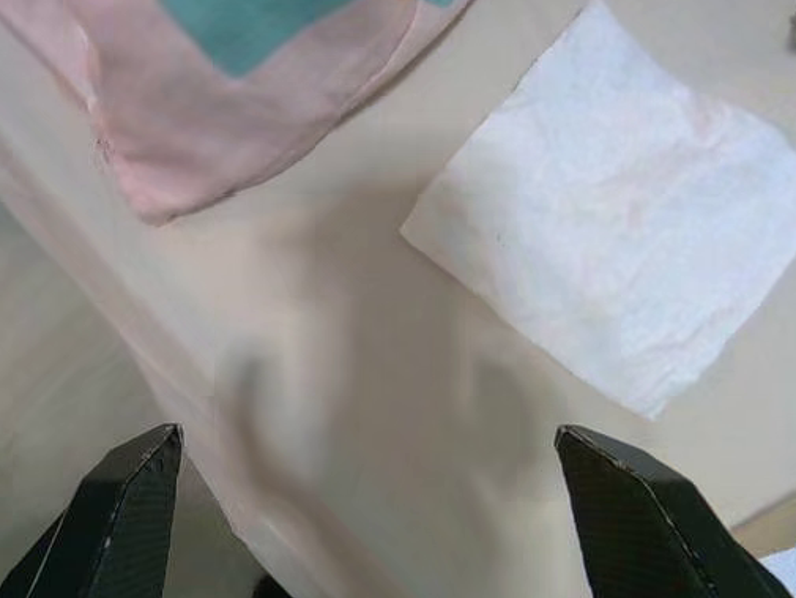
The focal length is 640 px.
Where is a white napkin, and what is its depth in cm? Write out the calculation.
Pixel: (621, 212)
Endpoints: (498, 110), (750, 313)
Apparent span = √((750 - 498)² + (313 - 110)²) = 324 px
Physical span ≈ 9.9 cm
Distance from the camera = focal length × physical span / apparent span = 640 × 9.9 / 324 = 19.6 cm
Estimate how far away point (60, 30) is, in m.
0.23
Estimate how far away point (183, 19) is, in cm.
16.7
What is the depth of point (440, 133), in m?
0.20
